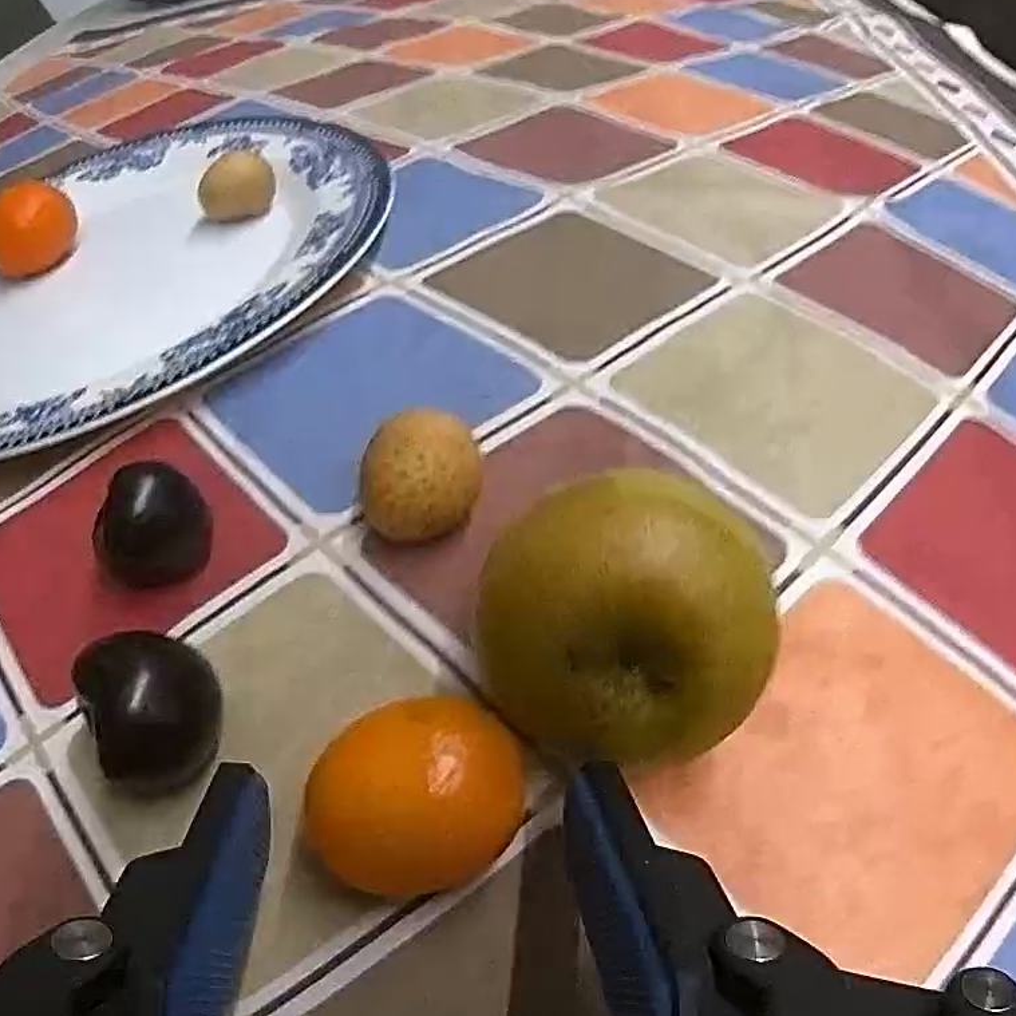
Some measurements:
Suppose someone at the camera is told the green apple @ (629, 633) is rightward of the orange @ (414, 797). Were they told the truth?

yes

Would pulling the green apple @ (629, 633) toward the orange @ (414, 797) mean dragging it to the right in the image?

no

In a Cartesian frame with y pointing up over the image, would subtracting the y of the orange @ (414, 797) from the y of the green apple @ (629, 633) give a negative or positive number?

positive

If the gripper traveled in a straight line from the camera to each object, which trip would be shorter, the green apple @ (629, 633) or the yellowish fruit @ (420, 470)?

the green apple

